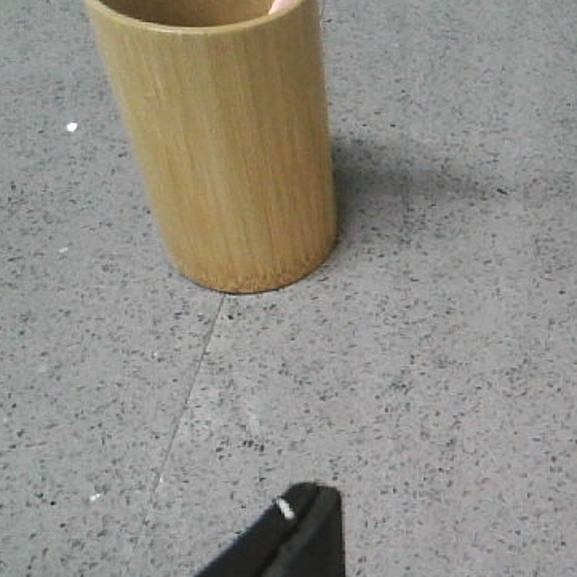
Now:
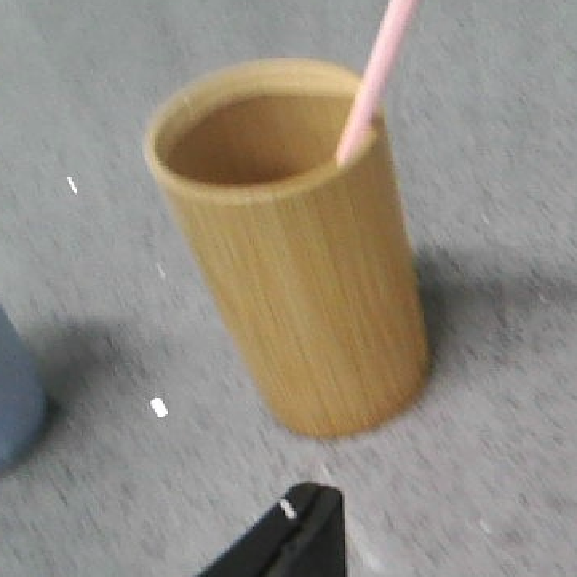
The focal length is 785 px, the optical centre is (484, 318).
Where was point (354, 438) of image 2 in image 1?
[256, 293]
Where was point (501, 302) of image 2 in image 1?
[408, 191]
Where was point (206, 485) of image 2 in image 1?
[107, 321]
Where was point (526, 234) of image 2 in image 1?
[439, 134]
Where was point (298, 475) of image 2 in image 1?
[199, 321]
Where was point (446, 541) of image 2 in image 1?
[336, 386]
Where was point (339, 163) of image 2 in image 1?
[272, 12]
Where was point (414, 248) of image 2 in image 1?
[330, 131]
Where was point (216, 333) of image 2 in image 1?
[126, 189]
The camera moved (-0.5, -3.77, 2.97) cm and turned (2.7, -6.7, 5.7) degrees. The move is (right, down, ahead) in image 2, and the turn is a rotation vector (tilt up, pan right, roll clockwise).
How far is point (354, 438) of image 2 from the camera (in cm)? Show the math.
Match in image 1: (256, 293)
Lens distortion: small
With the camera's turn undone = (256, 293) rotated by (-2.7, 6.7, -5.7) degrees = (353, 348)
Disparity in y = 348 - 438 = -90 px
Pixels from centre = 348 - 318 = 30 px
Depth = (focal length * move down - pixels from centre * move ahead) / disparity = (785 * (-3.77) - 30 * 2.97) / (-90) = (-2959.45 - 89.1) / (-90) = -3048.55 / (-90) = 33.9 cm
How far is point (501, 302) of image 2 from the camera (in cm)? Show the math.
Match in image 1: (408, 191)
Lens distortion: small
With the camera's turn undone = (408, 191) rotated by (-2.7, 6.7, -5.7) degrees = (490, 233)
Disparity in y = 233 - 302 = -69 px
Pixels from centre = 233 - 318 = -85 px
Depth = (focal length * move down - pixels from centre * move ahead) / disparity = (785 * (-3.77) - (-85) * 2.97) / (-69) = (-2959.45 - (-252.45)) / (-69) = -2707 / (-69) = 39.2 cm
